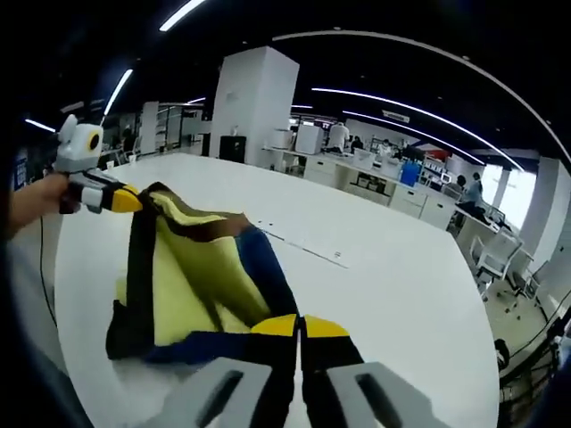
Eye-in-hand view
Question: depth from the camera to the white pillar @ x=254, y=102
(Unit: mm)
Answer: around 2272 millimeters

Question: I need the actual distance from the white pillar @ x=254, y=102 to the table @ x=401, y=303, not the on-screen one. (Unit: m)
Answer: around 2.916 meters

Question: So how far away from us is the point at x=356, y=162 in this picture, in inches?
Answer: around 82.2 inches

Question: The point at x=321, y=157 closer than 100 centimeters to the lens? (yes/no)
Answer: no

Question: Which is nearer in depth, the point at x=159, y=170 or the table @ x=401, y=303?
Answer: the table @ x=401, y=303

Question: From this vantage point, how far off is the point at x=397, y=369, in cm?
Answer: around 18.8 centimeters

